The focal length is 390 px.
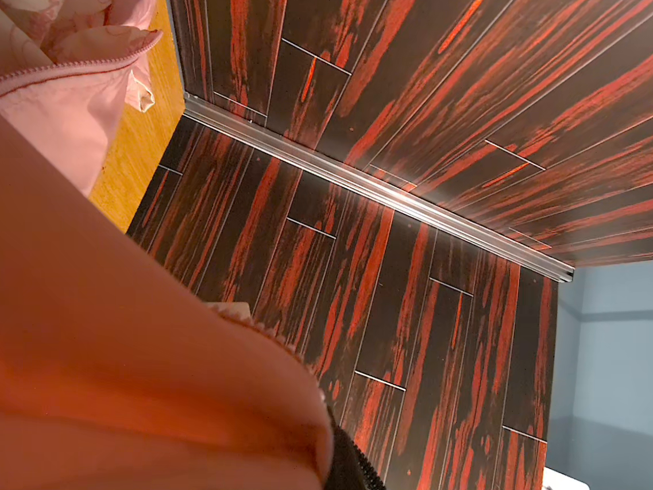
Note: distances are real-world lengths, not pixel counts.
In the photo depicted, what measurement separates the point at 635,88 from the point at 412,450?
653 millimetres

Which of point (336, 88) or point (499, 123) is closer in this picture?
point (499, 123)

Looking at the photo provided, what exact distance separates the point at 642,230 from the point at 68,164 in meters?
0.829

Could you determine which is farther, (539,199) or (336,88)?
(539,199)

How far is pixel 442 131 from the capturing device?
2.000ft

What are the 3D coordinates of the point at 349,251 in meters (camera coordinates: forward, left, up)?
(0.821, -0.049, -0.012)

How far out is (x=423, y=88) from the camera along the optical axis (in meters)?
0.537

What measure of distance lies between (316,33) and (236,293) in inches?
17.82

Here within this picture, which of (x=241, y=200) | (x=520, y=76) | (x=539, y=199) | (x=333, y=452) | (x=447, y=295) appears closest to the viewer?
(x=333, y=452)

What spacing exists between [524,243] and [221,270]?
2.173 ft

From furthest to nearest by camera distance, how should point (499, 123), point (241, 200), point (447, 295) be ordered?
point (447, 295) → point (241, 200) → point (499, 123)

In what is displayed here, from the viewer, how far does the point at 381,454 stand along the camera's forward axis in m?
0.752

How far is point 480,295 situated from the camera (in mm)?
875

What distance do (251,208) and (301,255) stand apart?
137 millimetres

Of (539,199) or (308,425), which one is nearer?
(308,425)

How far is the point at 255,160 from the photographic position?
2.652ft

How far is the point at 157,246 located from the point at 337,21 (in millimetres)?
492

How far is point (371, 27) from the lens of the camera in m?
0.470

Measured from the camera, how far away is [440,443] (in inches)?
30.78

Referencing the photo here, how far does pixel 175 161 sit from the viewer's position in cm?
76.5

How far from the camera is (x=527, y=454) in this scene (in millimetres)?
821

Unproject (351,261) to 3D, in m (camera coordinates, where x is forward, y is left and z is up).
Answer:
(0.817, -0.052, -0.032)

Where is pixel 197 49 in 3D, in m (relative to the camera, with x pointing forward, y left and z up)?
(0.629, 0.215, 0.304)
